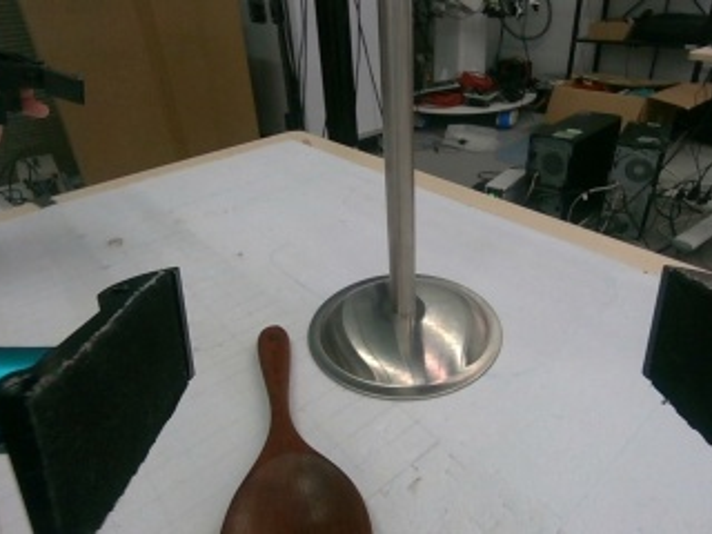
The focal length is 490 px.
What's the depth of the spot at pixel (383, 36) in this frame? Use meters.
0.273 m

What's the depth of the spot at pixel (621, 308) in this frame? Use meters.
0.373 m

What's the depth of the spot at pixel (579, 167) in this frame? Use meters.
1.744 m

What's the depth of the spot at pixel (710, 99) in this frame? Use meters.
2.459 m

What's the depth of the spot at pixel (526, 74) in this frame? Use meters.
3.470 m

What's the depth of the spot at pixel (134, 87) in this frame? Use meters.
1.824 m

